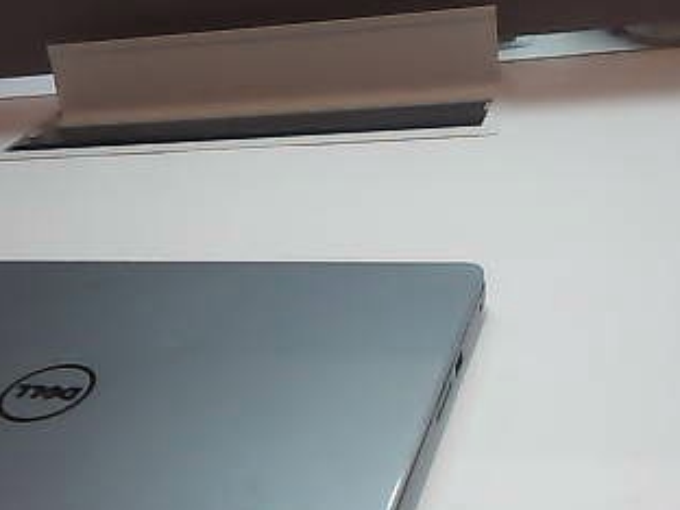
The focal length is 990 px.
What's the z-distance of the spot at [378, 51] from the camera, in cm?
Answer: 75.1 cm
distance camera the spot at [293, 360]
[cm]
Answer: 39.8 cm
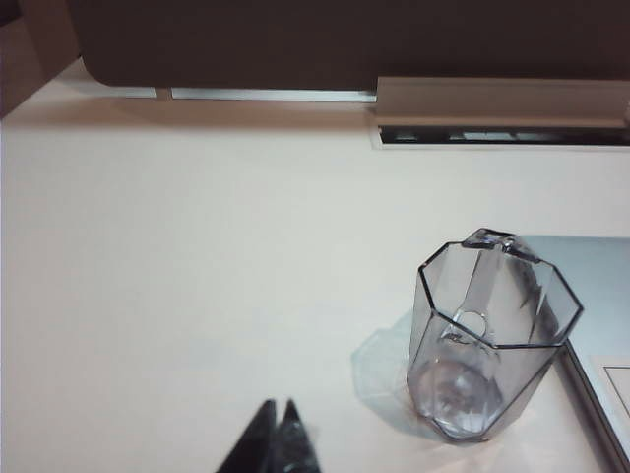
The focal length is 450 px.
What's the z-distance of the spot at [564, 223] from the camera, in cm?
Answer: 45.2 cm
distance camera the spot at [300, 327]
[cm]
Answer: 34.0 cm
